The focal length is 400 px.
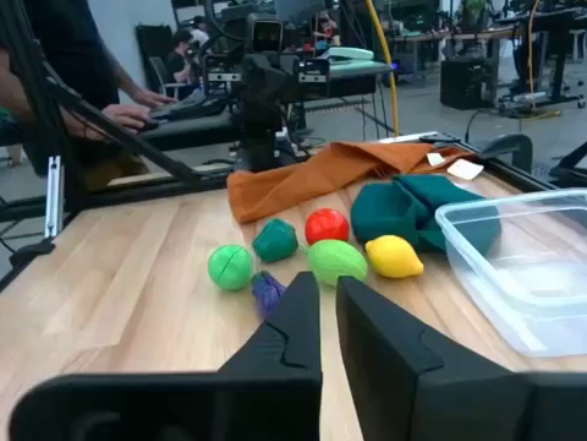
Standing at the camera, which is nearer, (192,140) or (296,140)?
(296,140)

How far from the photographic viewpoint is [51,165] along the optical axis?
69.1 cm

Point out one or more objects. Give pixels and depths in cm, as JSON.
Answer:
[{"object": "produce", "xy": [325, 226], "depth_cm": 47.3}, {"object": "tupperware", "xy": [555, 276], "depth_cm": 39.6}]

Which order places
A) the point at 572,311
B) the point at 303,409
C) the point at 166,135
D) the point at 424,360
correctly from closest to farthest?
the point at 303,409
the point at 424,360
the point at 572,311
the point at 166,135

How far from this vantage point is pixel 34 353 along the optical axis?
1.239 ft

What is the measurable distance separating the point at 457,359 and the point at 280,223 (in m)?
0.43

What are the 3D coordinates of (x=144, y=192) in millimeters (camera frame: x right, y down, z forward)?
(-285, -53, 748)

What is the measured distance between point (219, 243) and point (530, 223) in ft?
1.32

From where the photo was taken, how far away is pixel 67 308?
44.5cm

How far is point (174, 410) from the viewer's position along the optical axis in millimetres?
36

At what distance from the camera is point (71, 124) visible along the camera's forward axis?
0.75m

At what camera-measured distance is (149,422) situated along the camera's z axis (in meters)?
0.04

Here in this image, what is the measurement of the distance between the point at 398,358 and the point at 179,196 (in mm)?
723

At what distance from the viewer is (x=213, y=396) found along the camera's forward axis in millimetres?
35

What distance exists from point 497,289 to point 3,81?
86.2cm

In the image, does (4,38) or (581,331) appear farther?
(4,38)

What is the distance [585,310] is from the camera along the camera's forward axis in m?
0.27

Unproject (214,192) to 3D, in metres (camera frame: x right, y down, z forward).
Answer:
(-0.149, -0.052, 0.740)
